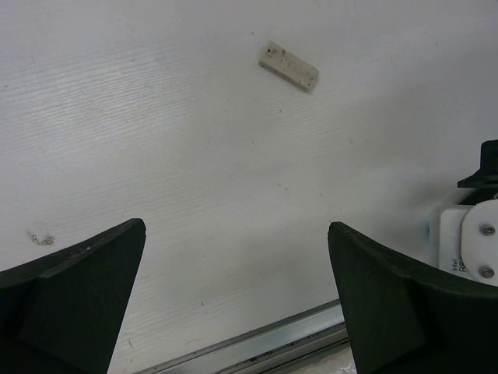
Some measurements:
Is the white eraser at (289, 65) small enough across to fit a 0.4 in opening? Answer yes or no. No.
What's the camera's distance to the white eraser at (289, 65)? 10.8 in.
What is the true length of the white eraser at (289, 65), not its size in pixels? 2.2 in.
